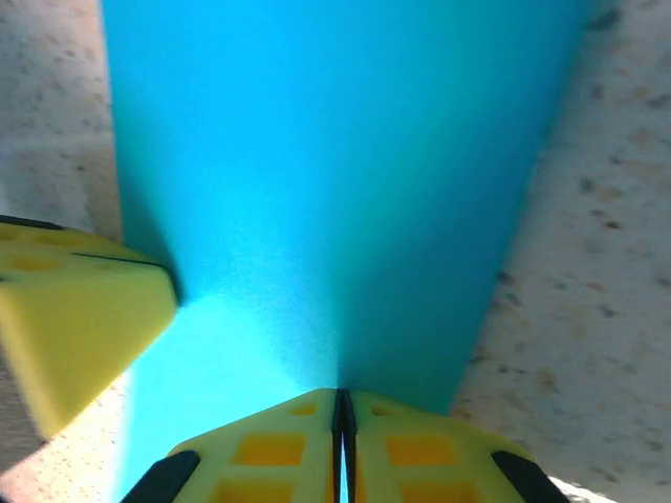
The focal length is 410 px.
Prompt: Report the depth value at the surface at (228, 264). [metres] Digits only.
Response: 0.096

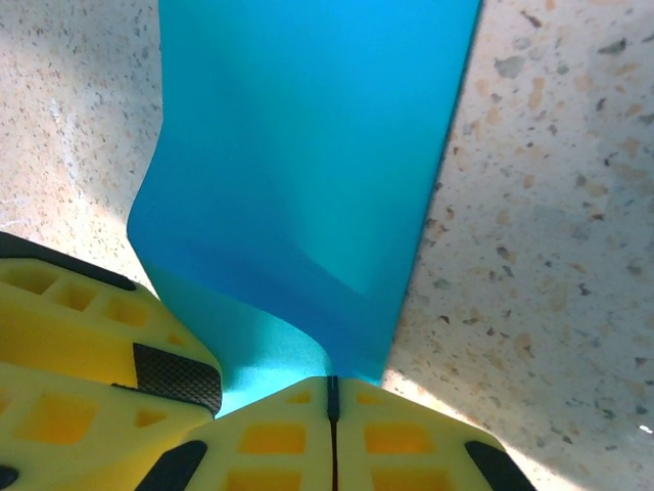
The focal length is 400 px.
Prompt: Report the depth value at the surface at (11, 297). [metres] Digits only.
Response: 0.087

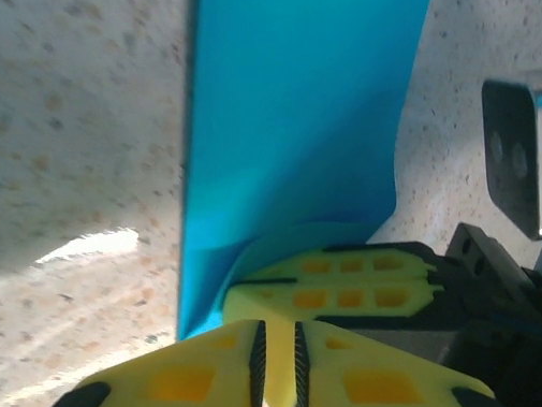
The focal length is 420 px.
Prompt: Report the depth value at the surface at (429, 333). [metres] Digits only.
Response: 0.104

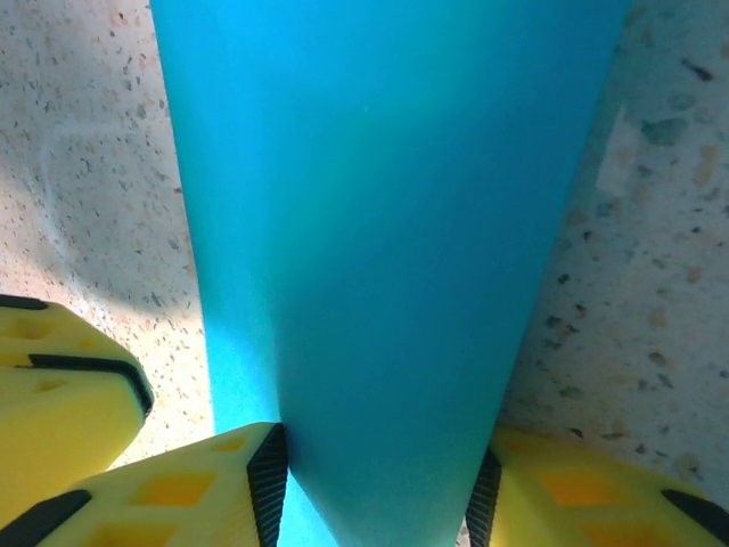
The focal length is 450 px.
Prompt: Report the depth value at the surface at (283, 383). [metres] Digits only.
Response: 0.099

